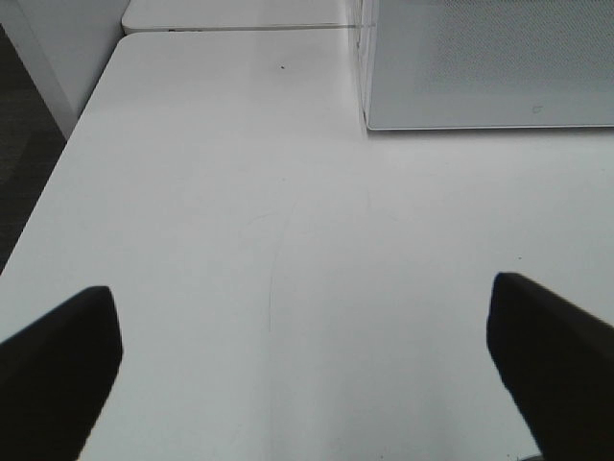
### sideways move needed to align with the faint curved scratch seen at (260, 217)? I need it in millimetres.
left 40 mm

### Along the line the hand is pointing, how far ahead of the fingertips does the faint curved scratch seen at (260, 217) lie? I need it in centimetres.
33.5 cm

